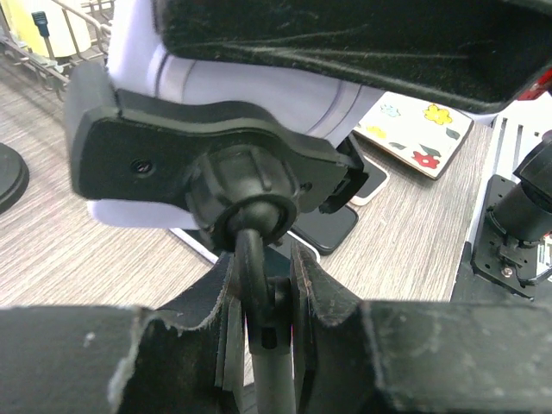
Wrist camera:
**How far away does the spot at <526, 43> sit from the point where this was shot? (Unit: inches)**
The camera is 2.8 inches from the spot at <526, 43>.

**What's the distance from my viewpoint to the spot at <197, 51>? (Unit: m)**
The depth is 0.064 meters.

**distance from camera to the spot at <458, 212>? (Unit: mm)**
Estimated at 438 millimeters.

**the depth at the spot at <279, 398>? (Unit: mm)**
The depth is 120 millimeters.

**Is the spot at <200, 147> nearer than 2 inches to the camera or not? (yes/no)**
No

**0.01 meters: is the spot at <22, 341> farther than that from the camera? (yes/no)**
Yes

